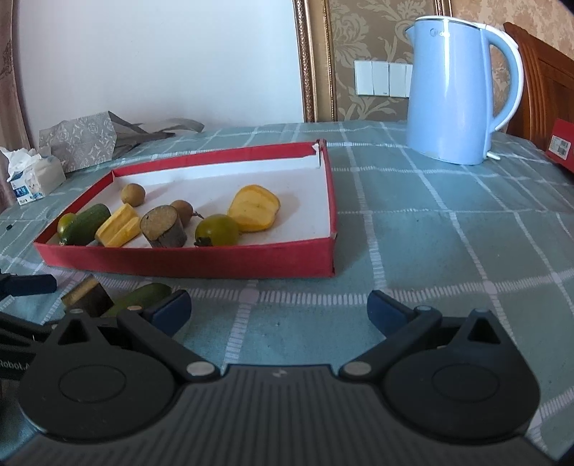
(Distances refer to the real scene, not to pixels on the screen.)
The straight-line distance between the spot at (428, 188) and the spot at (66, 176) is 30.0 inches.
The estimated depth of the spot at (391, 380) from the camera is 2.0 inches.
The z-distance from the camera to the spot at (428, 188) is 11.0 inches.
Looking through the camera, the spot at (491, 156) is about 12.7 inches away.
For the spot at (66, 176) versus the spot at (403, 163), closer to the camera is the spot at (403, 163).
The direct distance between the spot at (359, 183) and the spot at (491, 156) works out to 10.3 inches.
The spot at (407, 343) has a depth from the camera of 2.6 inches.
The z-distance from the camera to the spot at (359, 183) is 11.8 inches.
